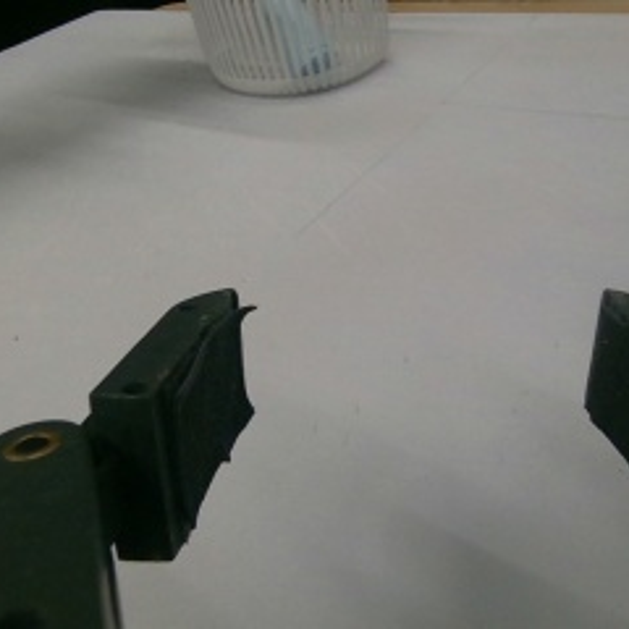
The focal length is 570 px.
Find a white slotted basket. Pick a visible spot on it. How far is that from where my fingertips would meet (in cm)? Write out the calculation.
Where the fingertips would meet: at (415, 358), depth ~ 11.2 cm
White slotted basket: at (284, 45), depth ~ 32.5 cm
Forward = object depth - fingertip depth = 32.5 - 11.2 = 21.3 cm
Right of the fingertips ~ -5.8 cm
Down from the fingertips ~ -16.3 cm
Total distance = sqrt(forward**2 + right**2 + down**2) = sqrt(21.3**2 + (-5.8)**2 + (-16.3)**2) = 27.4 cm
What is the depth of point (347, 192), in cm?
25.8
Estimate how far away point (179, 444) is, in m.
0.073
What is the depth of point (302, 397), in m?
0.175
